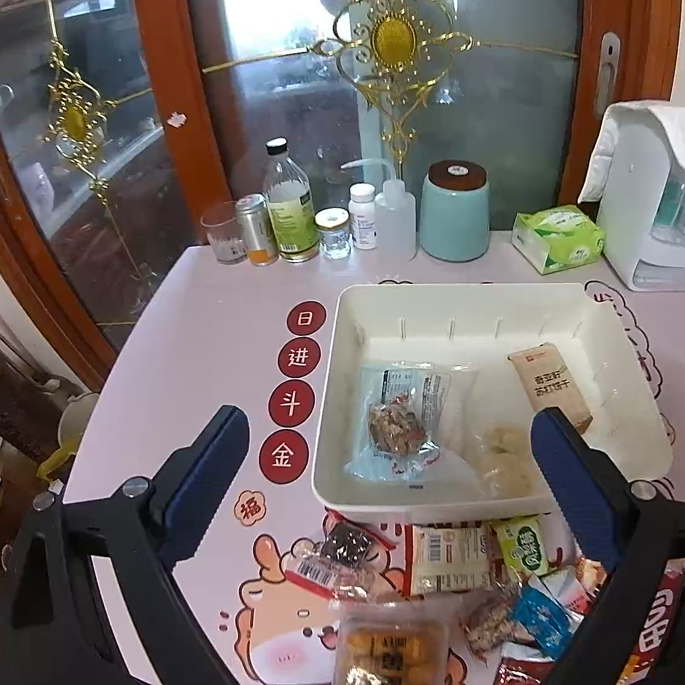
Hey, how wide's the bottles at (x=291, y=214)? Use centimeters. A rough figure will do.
From the image, the width of the bottles at (x=291, y=214) is estimated at 7 centimeters.
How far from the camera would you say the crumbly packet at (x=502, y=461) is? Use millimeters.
The crumbly packet at (x=502, y=461) appears at a camera distance of 310 millimeters.
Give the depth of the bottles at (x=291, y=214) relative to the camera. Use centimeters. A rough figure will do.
Relative to the camera, the bottles at (x=291, y=214) sits at a depth of 53 centimeters.
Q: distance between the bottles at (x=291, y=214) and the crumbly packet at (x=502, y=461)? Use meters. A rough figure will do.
The bottles at (x=291, y=214) and the crumbly packet at (x=502, y=461) are 0.44 meters apart.
